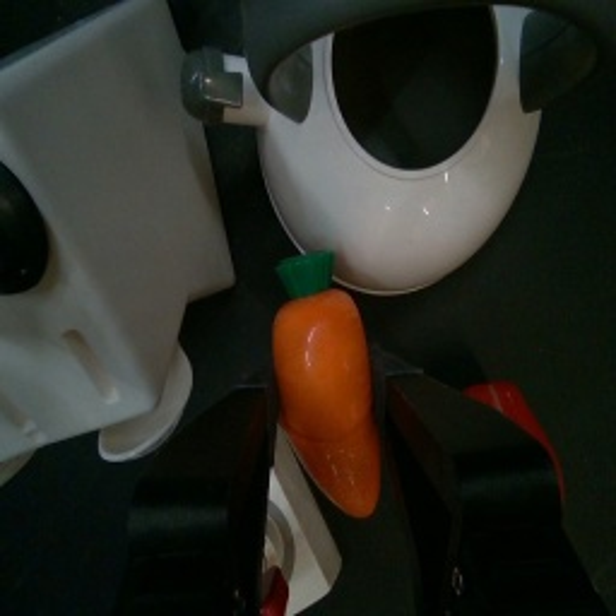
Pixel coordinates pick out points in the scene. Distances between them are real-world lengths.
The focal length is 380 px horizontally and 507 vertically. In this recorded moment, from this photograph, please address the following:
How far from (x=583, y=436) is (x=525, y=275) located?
69mm

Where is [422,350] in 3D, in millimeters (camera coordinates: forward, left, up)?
(187, -56, -15)

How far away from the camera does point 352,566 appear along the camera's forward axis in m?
0.211

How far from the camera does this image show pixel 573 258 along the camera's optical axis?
0.176m

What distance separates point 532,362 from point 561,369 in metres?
0.014

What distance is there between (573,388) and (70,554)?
0.291 m

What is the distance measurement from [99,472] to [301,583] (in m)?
0.127

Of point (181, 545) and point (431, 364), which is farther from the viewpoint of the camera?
point (431, 364)

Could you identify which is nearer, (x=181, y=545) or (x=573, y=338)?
(x=181, y=545)

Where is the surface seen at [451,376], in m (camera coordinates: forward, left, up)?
(0.187, -0.070, -0.025)

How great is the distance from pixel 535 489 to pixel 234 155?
15.6 centimetres

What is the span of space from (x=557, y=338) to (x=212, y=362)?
0.557 feet

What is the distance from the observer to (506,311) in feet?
0.595

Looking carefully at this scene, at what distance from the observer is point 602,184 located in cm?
17.1

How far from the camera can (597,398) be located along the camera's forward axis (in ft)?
0.603

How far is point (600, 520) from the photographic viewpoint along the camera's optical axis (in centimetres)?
19.3

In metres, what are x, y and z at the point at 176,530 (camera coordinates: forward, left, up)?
(0.069, 0.024, -0.030)

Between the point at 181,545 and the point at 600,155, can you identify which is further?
the point at 600,155

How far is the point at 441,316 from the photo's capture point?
0.184 metres

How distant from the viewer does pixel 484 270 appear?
180 millimetres

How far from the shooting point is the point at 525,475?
0.235 feet
